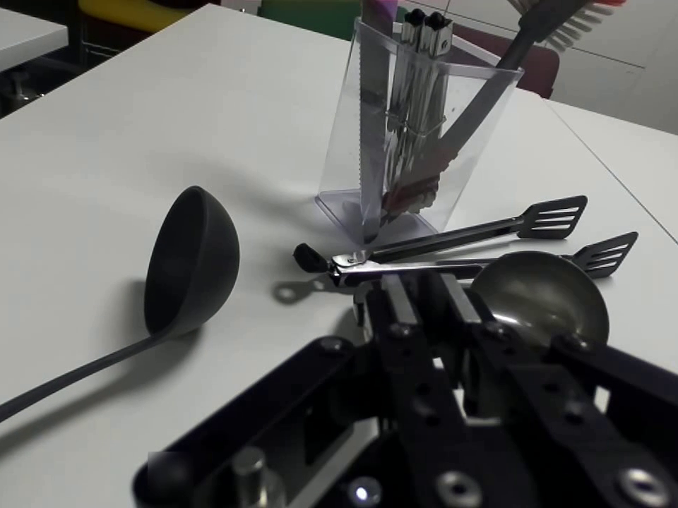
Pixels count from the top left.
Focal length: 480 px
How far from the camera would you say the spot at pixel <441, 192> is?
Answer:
In this image, the depth of the spot at pixel <441, 192> is roughly 422 mm.
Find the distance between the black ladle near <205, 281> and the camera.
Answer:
The photo places the black ladle near <205, 281> at a depth of 244 mm.
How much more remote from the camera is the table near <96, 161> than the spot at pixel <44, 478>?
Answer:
Along the optical axis, the table near <96, 161> is offset behind the spot at pixel <44, 478> by 215 mm.
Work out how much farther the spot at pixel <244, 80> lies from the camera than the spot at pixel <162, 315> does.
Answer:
The additional distance from the camera to the spot at pixel <244, 80>, beyond the spot at pixel <162, 315>, is 408 mm.
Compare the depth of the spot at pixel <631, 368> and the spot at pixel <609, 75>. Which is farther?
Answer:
Of the spot at pixel <631, 368> and the spot at pixel <609, 75>, the one sitting further away is the spot at pixel <609, 75>.
